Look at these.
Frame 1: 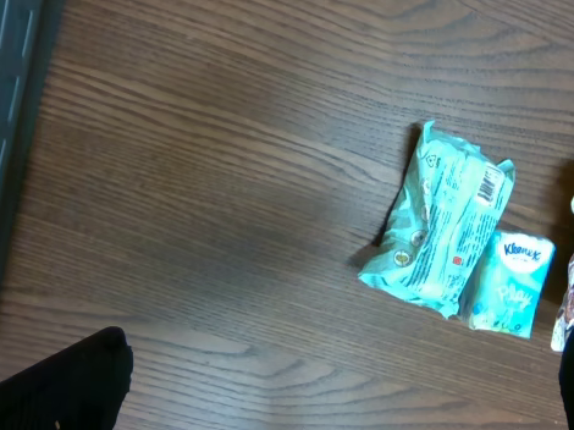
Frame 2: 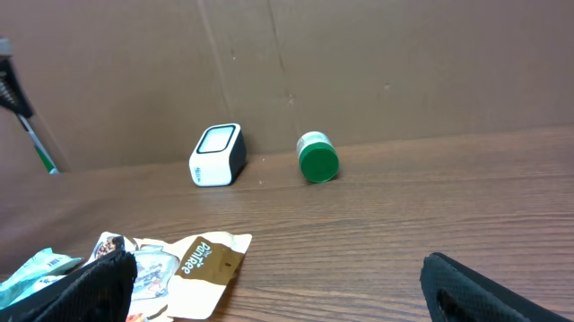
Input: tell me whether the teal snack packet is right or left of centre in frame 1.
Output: right
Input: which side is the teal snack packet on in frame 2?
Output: left
